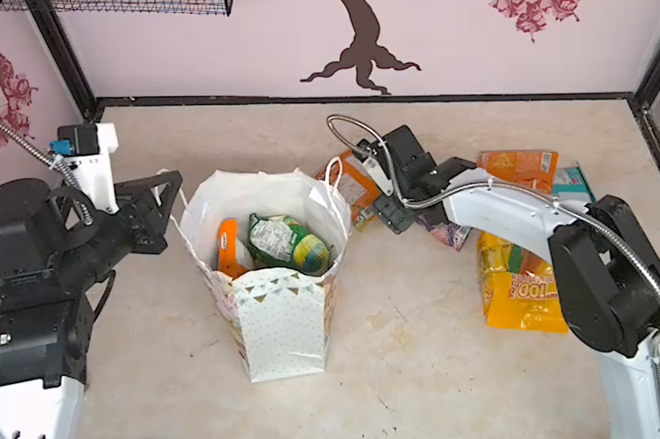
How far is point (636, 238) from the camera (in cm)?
57.4
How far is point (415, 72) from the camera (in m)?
1.24
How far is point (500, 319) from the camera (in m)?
0.91
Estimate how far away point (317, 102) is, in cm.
122.7
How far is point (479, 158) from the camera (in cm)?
112.4
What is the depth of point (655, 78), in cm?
121.4
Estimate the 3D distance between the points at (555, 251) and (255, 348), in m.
0.43
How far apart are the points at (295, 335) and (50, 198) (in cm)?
40.6
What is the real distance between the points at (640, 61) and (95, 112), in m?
1.15
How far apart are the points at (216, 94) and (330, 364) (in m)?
0.64
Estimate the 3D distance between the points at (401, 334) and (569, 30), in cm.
69.5
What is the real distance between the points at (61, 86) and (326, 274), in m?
0.77
